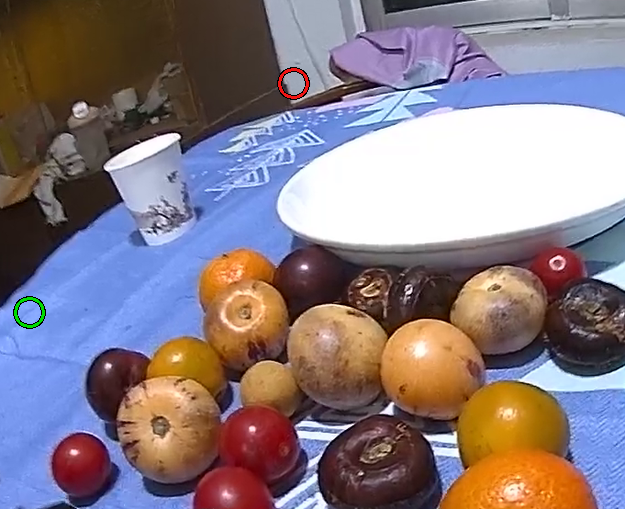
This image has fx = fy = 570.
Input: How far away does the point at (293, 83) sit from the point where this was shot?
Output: 169.4 cm.
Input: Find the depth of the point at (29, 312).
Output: 45.9 cm.
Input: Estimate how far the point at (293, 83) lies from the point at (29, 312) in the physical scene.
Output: 136.9 cm.
